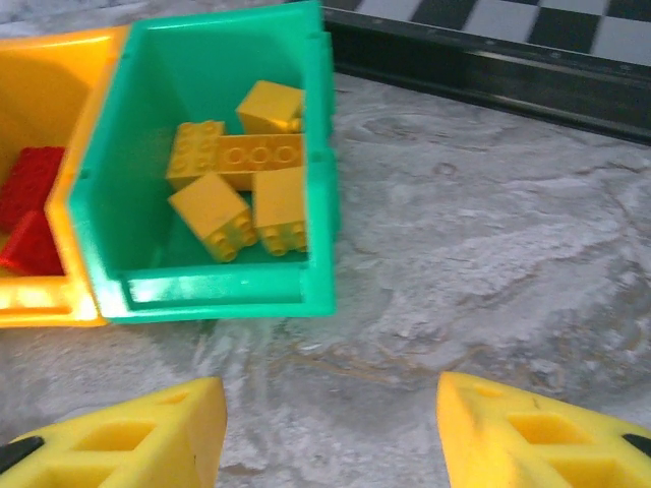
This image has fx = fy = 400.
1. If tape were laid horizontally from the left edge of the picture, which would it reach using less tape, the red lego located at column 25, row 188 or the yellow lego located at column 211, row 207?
The red lego.
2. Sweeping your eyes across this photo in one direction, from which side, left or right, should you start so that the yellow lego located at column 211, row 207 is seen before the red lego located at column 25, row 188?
Right.
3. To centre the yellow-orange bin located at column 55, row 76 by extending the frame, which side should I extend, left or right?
Left.
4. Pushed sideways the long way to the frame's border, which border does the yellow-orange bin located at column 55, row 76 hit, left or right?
Right.
